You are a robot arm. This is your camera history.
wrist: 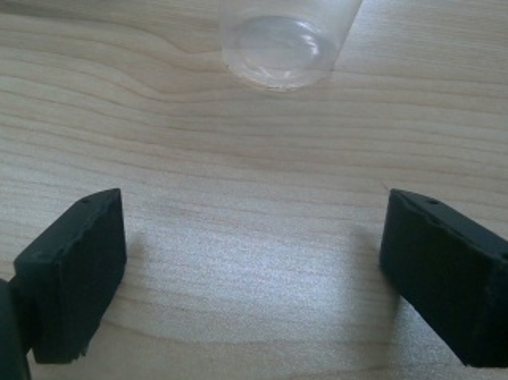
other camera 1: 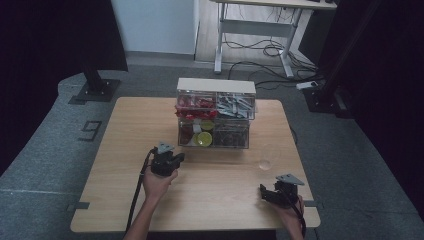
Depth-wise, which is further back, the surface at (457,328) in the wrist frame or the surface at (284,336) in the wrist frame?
The more distant is the surface at (284,336) in the wrist frame.
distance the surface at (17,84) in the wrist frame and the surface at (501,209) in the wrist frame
approx 184 mm
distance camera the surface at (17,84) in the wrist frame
Depth: 131 mm.
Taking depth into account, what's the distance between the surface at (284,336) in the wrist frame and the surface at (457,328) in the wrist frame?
42 mm or so.
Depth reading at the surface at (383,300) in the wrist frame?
I'd say 102 mm.
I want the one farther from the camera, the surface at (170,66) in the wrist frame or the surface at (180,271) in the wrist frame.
The surface at (170,66) in the wrist frame is the more distant one.
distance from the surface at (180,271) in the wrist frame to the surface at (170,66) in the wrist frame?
Straight line: 87 mm.
